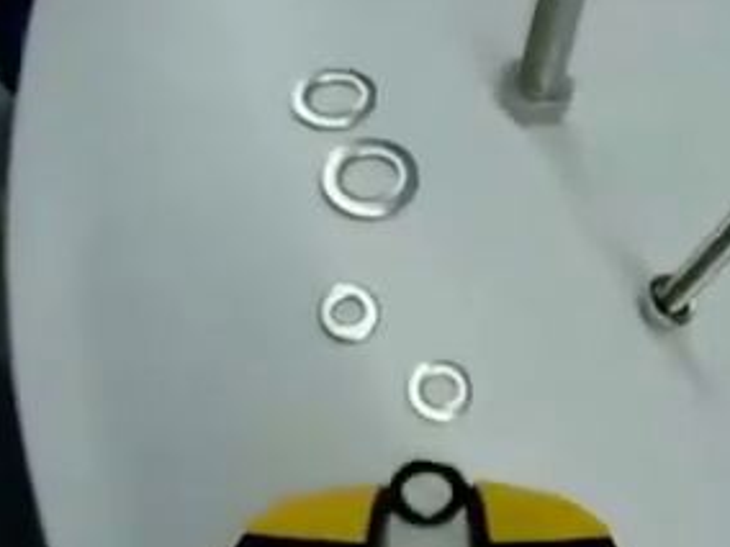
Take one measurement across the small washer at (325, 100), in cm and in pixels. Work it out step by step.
Physical size ≈ 3.6 cm
Edge pixels: (291, 100), (376, 100)
Apparent size = 376 - 291 = 85 px
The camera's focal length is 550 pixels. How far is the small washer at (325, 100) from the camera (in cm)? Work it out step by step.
Distance = focal length * physical size / apparent size = 550 * 3.6 / 85 = 23.3 cm
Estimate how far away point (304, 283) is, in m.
0.181
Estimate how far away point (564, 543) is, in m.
0.077
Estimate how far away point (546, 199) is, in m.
0.200
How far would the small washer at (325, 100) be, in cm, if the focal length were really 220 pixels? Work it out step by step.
Distance = focal length * physical size / apparent size = 220 * 3.6 / 85 = 9.3 cm
